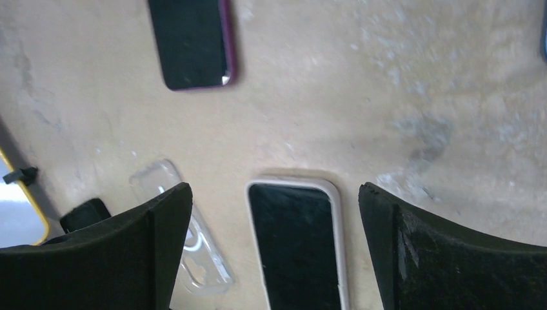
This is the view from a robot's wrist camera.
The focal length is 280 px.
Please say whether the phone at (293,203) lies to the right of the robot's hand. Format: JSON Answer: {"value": true}
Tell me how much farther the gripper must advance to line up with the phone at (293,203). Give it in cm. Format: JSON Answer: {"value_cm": 2.2}
